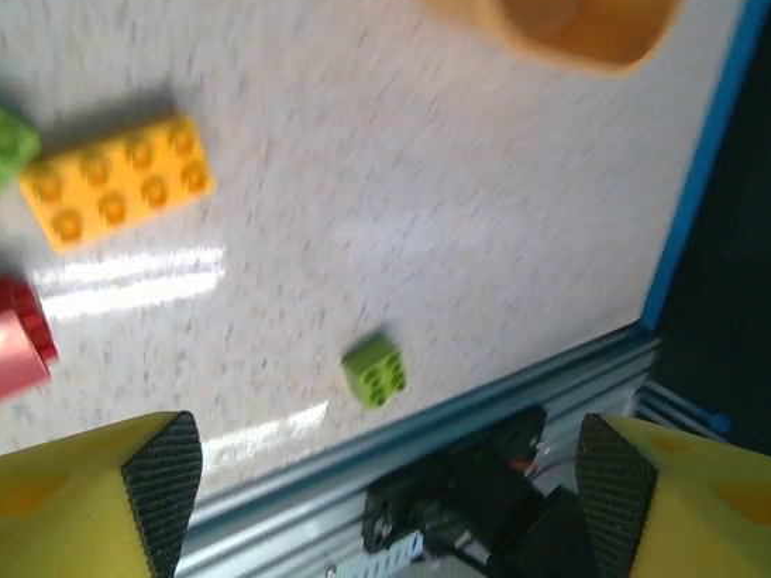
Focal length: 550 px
Input: Can you estimate how wide the orange brick at (114, 178) actually is?
Output: 3.4cm
Input: How much does the orange brick at (114, 178) measure along its longest side?
Output: 6.3cm
